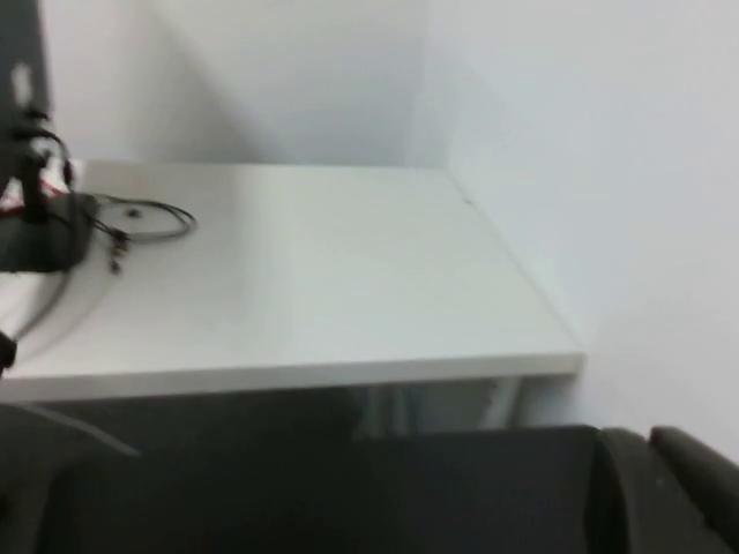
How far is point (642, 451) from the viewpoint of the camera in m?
0.103

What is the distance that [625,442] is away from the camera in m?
0.109

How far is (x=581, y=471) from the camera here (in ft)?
2.307

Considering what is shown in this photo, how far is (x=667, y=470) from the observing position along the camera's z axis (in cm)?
9.7
